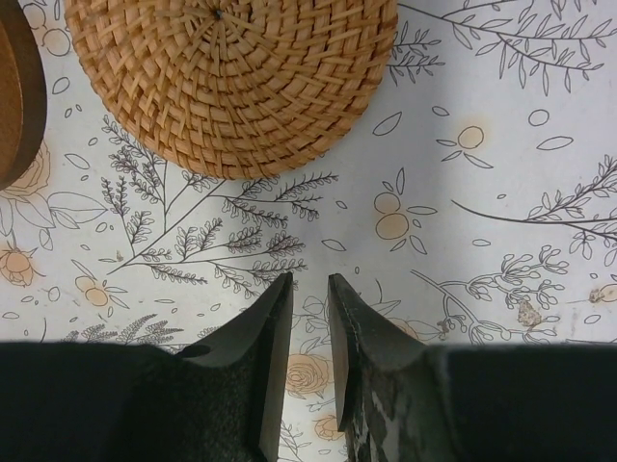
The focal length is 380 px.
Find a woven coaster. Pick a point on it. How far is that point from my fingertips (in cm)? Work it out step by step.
Where the fingertips would meet: at (310, 282), depth: about 14.9 cm
Woven coaster: at (238, 89), depth: about 12.7 cm
Ahead = object depth - fingertip depth = 12.7 - 14.9 = -2.2 cm
Right of the fingertips: about -2.4 cm
Down from the fingertips: about -6.8 cm
Total distance = sqrt(ahead^2 + right^2 + down^2) = sqrt((-2.2)^2 + (-2.4)^2 + (-6.8)^2) = 7.5 cm
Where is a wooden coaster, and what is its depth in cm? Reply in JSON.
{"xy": [22, 77], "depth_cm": 12.7}
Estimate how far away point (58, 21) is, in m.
0.127
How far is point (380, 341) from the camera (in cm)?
8.0
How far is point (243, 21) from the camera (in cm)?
11.7
